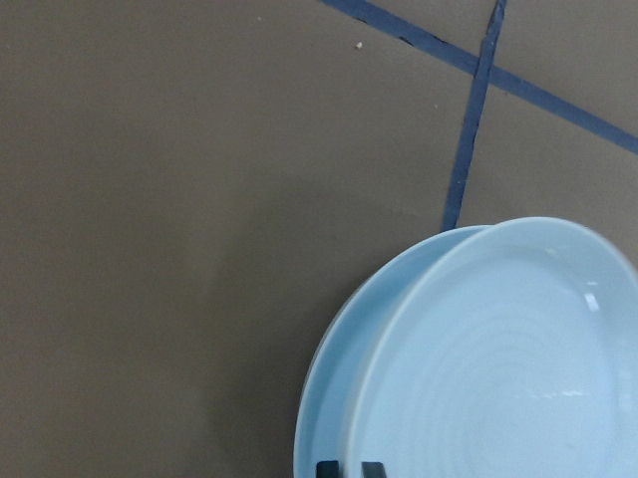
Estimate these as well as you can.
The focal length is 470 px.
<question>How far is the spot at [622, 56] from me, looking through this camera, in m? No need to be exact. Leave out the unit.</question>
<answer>0.27</answer>
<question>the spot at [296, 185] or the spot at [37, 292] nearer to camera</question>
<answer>spot at [37, 292]</answer>
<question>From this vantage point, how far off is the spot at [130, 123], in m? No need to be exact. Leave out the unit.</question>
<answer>0.17</answer>
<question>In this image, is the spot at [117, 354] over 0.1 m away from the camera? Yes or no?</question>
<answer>Yes.</answer>
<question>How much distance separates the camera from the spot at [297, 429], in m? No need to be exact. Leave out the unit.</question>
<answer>0.20</answer>
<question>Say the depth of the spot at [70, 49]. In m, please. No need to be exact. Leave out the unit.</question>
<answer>0.17</answer>
